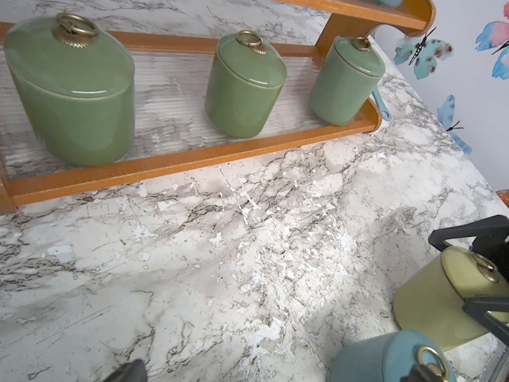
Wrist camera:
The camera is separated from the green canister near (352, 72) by 347mm.
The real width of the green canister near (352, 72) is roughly 73mm.
